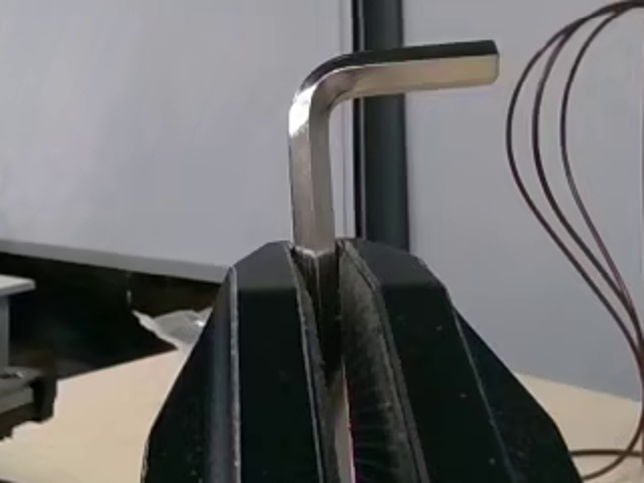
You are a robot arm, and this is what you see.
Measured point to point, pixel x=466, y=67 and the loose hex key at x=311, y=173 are 29 mm apart.
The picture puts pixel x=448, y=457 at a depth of 64 mm.
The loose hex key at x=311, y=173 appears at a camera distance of 97 mm.
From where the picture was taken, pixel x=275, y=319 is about 76 mm away.
